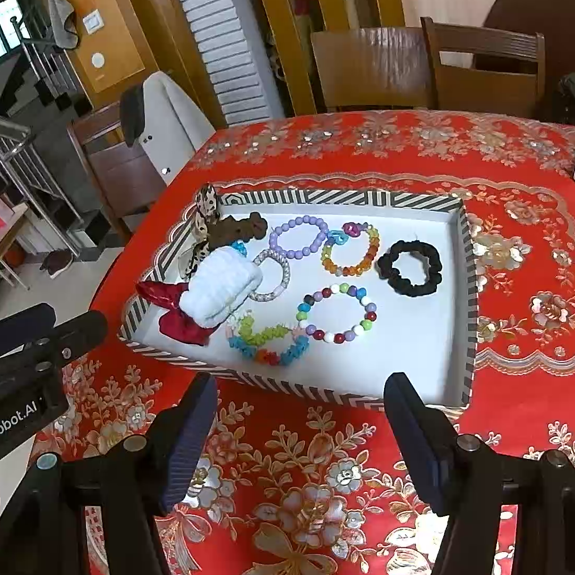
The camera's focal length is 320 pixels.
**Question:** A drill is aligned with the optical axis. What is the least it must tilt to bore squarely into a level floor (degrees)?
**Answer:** 41 degrees.

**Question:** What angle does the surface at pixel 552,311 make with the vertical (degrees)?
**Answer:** 90 degrees.

